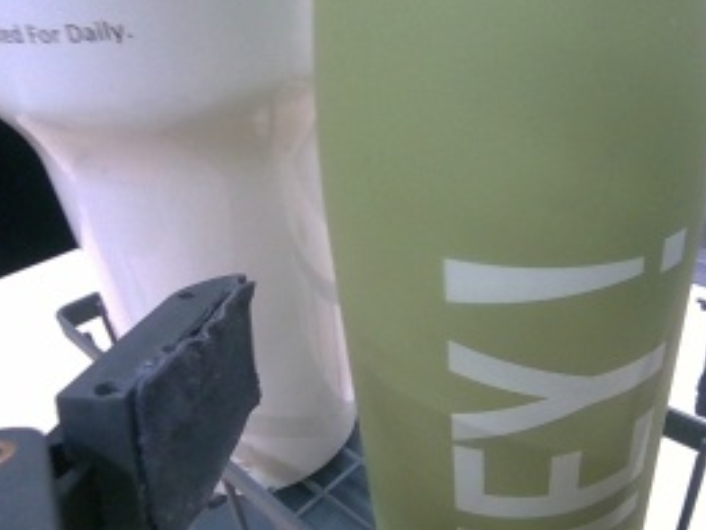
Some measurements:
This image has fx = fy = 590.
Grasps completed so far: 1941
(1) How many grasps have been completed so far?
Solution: 1941 grasps
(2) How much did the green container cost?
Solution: I can't tell its price from the photo.
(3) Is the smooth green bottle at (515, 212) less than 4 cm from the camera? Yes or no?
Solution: no
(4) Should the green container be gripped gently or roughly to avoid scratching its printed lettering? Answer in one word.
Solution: Gently
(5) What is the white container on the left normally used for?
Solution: It is normally used for holding drinks.
